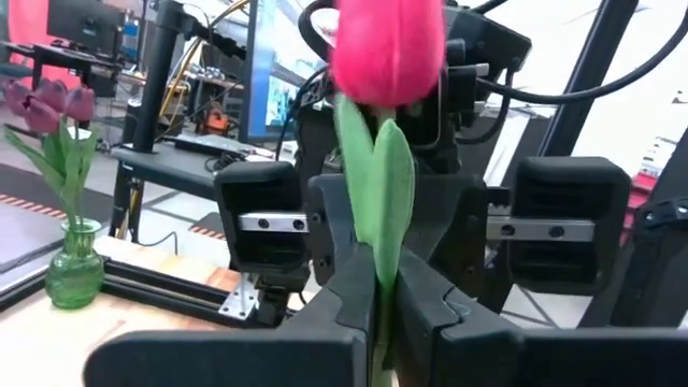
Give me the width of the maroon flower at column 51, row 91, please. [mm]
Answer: About 38 millimeters
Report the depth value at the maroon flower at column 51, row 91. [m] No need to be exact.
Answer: About 0.45 meters
